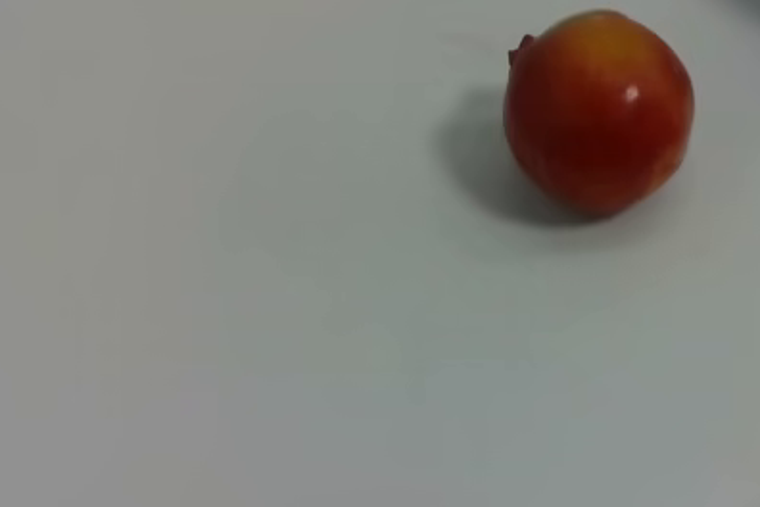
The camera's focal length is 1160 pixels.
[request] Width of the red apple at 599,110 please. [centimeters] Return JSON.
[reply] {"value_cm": 7.3}
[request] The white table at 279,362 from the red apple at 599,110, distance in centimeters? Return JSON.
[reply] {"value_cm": 14.6}
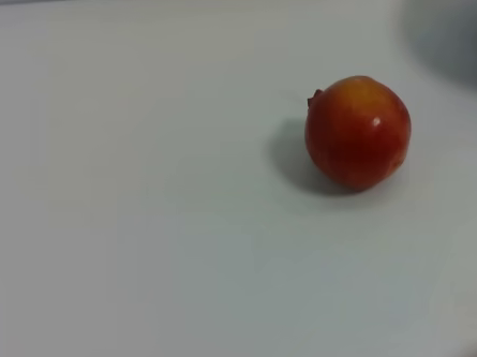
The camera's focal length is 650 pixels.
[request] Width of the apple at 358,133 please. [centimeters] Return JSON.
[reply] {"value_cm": 7.4}
